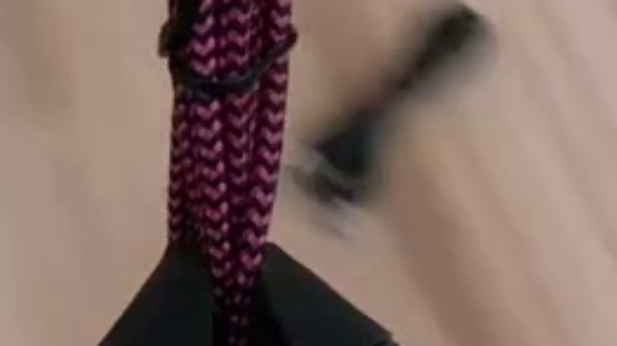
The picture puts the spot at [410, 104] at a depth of 36 centimetres.
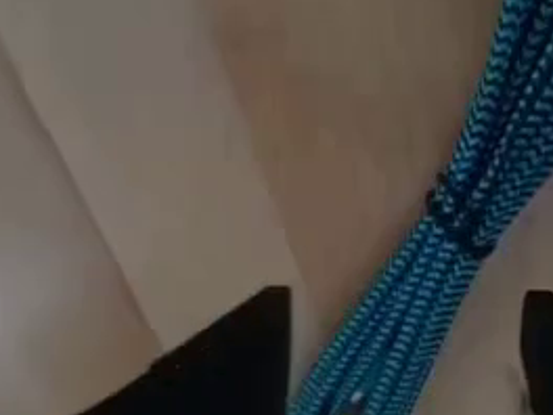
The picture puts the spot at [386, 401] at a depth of 15 centimetres.
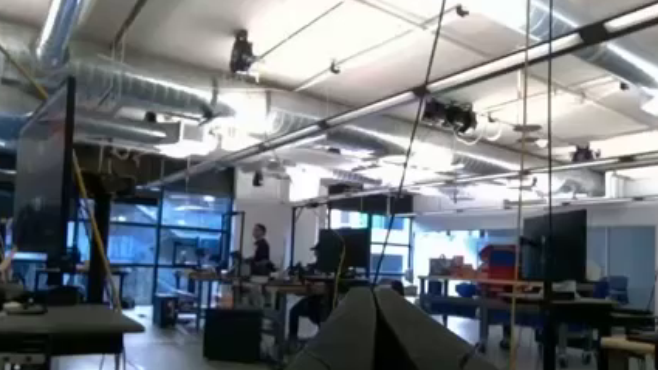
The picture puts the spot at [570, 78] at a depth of 401 centimetres.
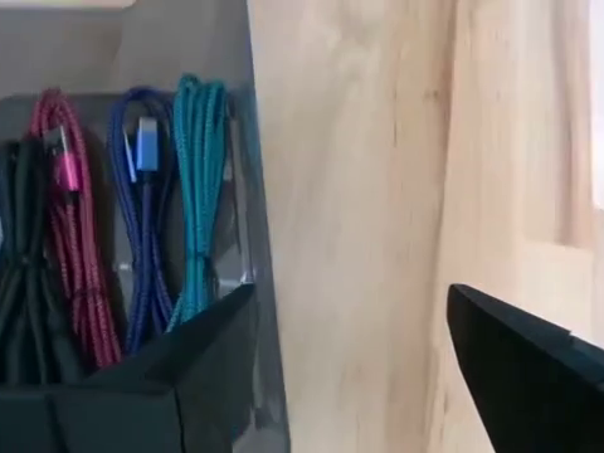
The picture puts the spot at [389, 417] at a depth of 19 centimetres.
